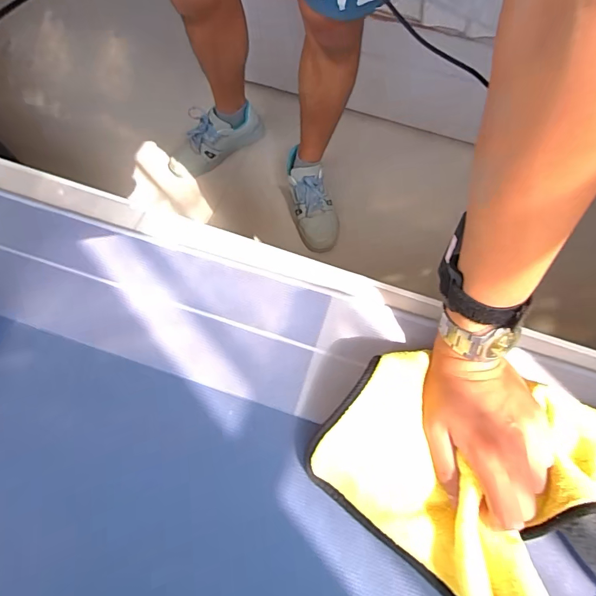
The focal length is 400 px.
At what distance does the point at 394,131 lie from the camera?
102.8 centimetres

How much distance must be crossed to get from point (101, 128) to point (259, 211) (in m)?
0.605

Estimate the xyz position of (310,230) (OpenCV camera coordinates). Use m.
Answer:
(0.037, -0.175, 1.022)

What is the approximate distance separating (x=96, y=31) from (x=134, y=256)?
1554mm

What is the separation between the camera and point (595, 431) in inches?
11.77

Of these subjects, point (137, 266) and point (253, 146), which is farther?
point (253, 146)

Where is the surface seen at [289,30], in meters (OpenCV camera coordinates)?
(-0.018, -0.701, 1.016)

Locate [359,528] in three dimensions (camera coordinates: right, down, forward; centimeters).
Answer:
(5.2, 18.3, 33.3)

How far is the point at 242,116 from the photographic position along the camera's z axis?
1.085 metres

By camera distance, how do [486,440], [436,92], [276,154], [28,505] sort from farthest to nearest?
[276,154]
[436,92]
[28,505]
[486,440]

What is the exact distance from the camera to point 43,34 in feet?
4.811

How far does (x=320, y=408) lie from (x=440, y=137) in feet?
2.831

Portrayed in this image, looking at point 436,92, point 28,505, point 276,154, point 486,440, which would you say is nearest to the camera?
point 486,440

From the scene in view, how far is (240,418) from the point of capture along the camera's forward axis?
37.5 cm

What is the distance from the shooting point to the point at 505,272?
24.0 cm

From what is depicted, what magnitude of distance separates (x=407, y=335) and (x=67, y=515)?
0.328 meters

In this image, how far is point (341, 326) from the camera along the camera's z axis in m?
0.393

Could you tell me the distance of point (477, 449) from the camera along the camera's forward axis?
0.959ft

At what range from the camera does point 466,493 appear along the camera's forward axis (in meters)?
0.300

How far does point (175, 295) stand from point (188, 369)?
0.074m

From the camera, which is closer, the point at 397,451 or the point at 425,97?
the point at 397,451

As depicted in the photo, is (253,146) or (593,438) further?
(253,146)

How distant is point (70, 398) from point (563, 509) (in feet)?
1.381
